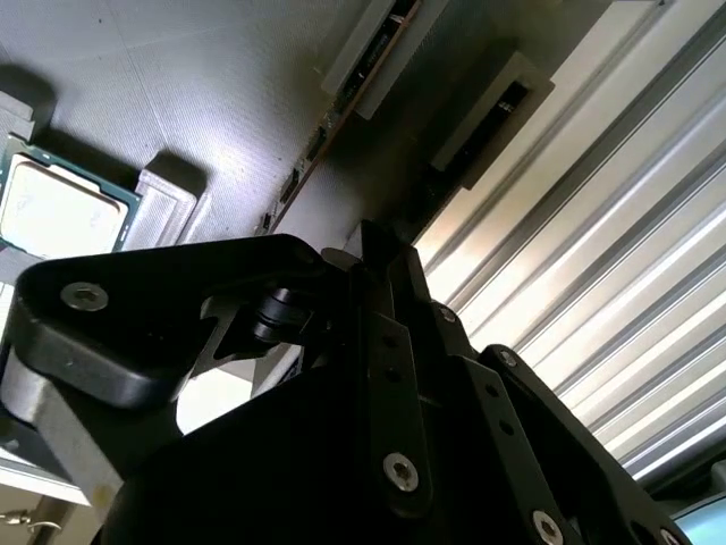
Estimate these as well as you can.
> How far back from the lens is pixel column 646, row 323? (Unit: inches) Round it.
Depth: 8 inches.
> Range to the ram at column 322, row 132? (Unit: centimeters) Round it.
I'd estimate 13 centimeters.
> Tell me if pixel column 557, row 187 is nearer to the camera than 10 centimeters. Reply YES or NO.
NO.
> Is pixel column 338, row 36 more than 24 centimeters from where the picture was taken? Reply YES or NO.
NO.
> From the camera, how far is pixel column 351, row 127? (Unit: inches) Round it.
About 5 inches.
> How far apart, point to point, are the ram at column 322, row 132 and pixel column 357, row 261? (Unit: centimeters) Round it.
They're about 4 centimeters apart.
